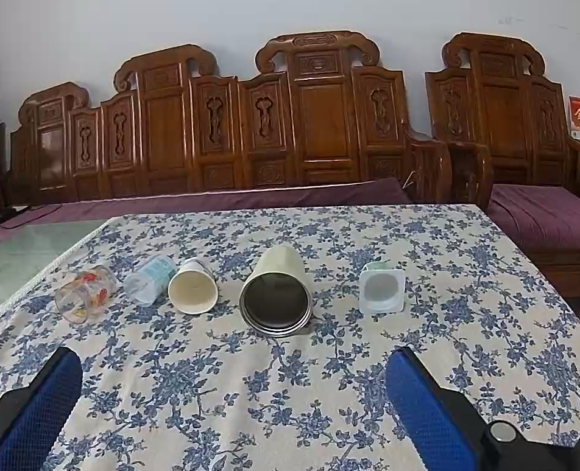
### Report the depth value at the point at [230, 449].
roughly 0.311 meters

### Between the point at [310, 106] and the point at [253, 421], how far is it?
roughly 1.382 meters

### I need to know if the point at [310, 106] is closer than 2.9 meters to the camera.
yep

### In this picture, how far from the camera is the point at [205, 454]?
roughly 0.305 meters

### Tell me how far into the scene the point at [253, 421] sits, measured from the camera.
roughly 0.346 meters

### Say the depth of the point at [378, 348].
roughly 0.440 meters

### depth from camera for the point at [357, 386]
roughly 0.383 meters

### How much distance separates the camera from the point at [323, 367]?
roughly 0.417 meters

